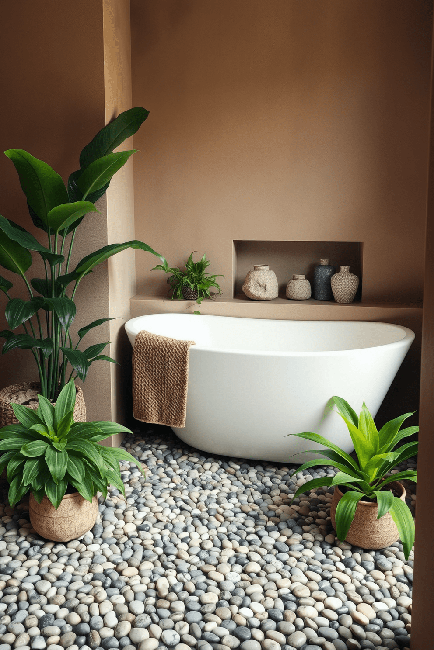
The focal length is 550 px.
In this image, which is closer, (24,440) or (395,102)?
(24,440)

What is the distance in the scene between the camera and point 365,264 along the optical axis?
3.23m

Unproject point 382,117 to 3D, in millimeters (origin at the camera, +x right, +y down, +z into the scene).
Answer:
(931, -1167, 3090)

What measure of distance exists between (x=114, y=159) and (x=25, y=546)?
155 cm

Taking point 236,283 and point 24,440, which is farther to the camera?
point 236,283

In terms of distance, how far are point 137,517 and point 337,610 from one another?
0.89 metres

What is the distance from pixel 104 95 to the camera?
2.63m

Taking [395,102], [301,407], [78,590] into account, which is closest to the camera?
[78,590]

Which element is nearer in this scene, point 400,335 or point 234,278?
point 400,335

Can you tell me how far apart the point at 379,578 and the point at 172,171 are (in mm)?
2447

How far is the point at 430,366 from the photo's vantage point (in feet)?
4.07

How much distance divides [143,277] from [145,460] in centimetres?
118

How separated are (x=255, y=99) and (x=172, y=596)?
2.63 m

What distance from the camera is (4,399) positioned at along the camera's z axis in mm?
2365

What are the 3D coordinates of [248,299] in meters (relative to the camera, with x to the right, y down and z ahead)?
(0.19, -0.16, 3.39)

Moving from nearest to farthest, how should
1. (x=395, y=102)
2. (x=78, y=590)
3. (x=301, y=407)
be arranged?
(x=78, y=590) < (x=301, y=407) < (x=395, y=102)

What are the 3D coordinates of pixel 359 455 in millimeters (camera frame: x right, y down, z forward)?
(548, 503, 2107)

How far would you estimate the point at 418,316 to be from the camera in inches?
118

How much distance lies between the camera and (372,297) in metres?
3.26

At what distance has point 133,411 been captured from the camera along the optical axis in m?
2.81

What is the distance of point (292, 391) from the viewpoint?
2.47 meters

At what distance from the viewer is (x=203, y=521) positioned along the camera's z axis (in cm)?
225

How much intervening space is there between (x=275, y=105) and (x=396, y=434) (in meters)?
2.02
